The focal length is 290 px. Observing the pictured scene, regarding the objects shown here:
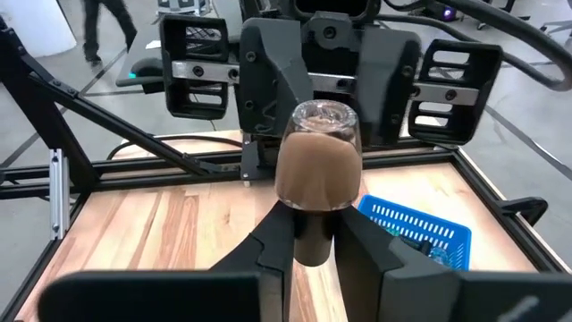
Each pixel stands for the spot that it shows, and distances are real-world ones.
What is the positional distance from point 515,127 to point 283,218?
2.71 meters

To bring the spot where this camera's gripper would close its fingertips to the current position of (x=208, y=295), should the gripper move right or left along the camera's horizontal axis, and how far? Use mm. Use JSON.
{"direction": "left", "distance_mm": 20}

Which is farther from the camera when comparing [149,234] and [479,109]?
[149,234]

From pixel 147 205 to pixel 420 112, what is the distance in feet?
1.65

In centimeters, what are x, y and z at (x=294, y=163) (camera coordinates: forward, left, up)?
(8.6, -0.2, 0.0)

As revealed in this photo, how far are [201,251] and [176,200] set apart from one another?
129 mm

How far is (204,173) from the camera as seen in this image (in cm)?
55.5

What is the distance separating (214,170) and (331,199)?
494 mm

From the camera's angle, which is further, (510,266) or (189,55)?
(510,266)

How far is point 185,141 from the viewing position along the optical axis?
0.67m

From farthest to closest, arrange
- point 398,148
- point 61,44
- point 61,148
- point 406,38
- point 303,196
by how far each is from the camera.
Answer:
1. point 61,44
2. point 398,148
3. point 61,148
4. point 406,38
5. point 303,196

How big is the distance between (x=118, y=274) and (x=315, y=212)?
0.208 feet

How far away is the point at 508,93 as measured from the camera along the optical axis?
2.55 m

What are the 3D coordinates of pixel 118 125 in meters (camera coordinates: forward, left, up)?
(0.474, 0.279, 0.059)

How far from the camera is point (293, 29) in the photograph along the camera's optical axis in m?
0.14

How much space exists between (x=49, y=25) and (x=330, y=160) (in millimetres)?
4436

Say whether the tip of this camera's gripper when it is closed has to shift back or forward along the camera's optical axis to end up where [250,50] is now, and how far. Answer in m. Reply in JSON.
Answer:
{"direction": "forward", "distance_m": 0.031}

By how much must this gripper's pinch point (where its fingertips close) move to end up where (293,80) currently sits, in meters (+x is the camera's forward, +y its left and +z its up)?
(0.027, 0.008, 0.057)

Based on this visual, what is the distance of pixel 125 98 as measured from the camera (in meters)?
2.58

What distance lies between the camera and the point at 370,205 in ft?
1.48

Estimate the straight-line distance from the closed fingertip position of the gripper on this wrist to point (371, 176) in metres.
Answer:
0.48

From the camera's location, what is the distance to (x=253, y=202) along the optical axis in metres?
0.52

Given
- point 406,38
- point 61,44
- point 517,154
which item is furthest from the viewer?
point 61,44

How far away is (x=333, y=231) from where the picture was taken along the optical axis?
0.09m

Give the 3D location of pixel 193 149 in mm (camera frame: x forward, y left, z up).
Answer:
(641, 208, 26)

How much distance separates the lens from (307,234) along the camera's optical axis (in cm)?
9.4

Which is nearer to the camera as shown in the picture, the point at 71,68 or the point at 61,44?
the point at 71,68
